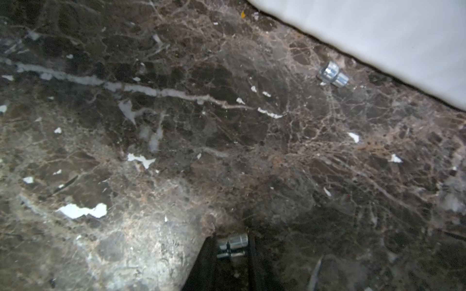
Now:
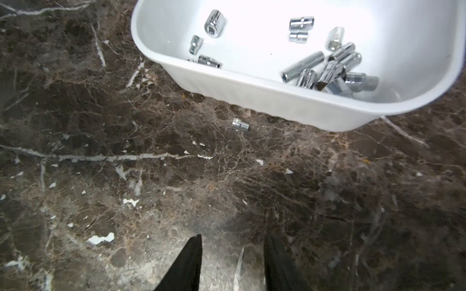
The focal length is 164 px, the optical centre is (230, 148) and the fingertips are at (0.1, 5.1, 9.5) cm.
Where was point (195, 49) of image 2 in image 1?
out of view
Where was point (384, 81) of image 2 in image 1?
out of view
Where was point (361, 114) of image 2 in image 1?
out of view
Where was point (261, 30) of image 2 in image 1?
out of view
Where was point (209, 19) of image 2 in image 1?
out of view
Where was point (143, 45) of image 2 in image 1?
out of view
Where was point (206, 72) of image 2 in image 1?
out of view
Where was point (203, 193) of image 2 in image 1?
[264, 168]
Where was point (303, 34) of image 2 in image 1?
out of view
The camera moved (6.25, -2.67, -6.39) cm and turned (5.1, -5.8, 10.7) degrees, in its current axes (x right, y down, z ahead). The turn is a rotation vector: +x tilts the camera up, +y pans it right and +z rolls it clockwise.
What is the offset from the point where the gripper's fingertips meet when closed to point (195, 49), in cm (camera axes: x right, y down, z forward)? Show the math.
Same point in image 1: out of view, so can't triangulate
Estimated depth ≈ 20.6 cm
Right of the camera ≈ -4.5 cm
Down from the camera ≈ -11.6 cm
Offset = (right, down, depth) - fingertips = (-4.5, -11.6, 20.6) - (0.1, 5.1, 9.5) = (-4.6, -16.7, 11.1) cm
Between the fingers? no
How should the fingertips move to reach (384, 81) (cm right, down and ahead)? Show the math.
Same point in image 1: out of view, so can't triangulate
Estimated depth ≈ 15.4 cm
Right of the camera ≈ 14.5 cm
Down from the camera ≈ -5.9 cm
Offset = (right, down, depth) - fingertips = (14.5, -5.9, 15.4) - (0.1, 5.1, 9.5) = (14.4, -11.0, 5.9) cm
Between the fingers? no
